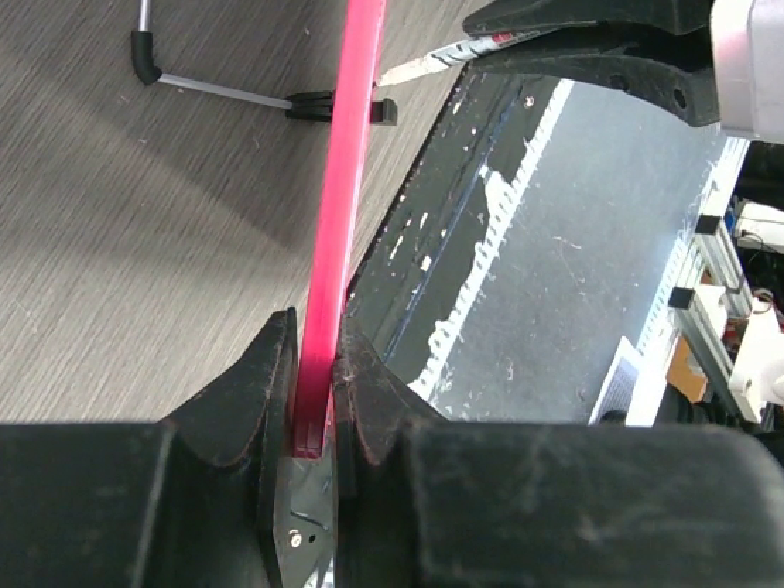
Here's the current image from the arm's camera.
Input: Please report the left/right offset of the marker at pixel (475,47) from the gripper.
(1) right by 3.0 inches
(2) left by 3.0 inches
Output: (1) right by 3.0 inches
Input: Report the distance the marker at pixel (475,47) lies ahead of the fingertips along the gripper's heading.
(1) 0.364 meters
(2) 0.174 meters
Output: (2) 0.174 meters
